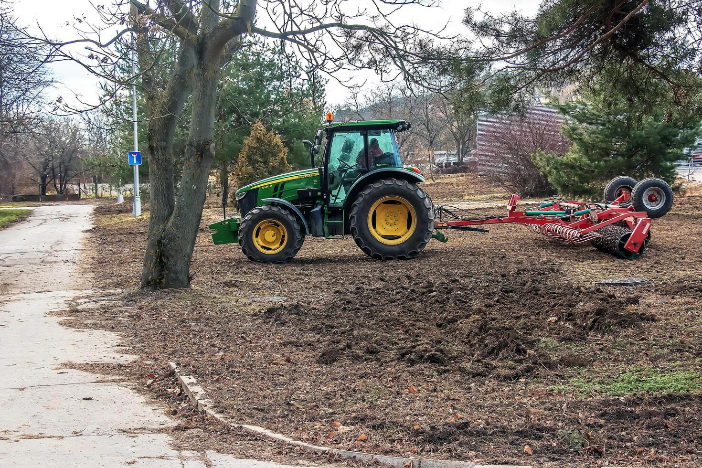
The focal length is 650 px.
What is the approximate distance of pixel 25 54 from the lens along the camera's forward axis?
9500 millimetres

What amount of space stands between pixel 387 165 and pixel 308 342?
259 inches

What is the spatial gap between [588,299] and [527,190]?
19335mm

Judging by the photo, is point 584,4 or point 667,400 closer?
point 667,400

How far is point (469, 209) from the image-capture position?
842 inches

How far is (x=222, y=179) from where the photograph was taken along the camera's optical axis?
92.0 ft

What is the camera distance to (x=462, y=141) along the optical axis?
163ft

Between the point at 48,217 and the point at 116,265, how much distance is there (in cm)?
2091

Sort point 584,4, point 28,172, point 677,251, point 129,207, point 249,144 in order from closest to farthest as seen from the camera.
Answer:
point 584,4, point 677,251, point 249,144, point 129,207, point 28,172

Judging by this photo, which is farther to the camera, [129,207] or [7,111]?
[129,207]

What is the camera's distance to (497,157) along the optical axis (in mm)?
27609

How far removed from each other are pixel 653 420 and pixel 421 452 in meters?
1.63

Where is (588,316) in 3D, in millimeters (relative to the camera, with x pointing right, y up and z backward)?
(2592, -900, -7145)

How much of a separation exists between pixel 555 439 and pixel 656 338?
2.67m

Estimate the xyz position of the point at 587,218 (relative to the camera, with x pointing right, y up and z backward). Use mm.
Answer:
(4358, 278, -12062)

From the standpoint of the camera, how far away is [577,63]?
841 centimetres

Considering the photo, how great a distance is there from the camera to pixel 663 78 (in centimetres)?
844

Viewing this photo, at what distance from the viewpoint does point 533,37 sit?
8141 mm

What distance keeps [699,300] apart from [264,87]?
21134 mm

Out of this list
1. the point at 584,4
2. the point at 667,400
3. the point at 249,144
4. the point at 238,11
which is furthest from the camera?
the point at 249,144

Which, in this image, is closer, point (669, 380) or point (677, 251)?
point (669, 380)

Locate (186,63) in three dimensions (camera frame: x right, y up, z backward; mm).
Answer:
(-2576, 2658, -10203)

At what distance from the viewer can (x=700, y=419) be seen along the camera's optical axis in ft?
14.7
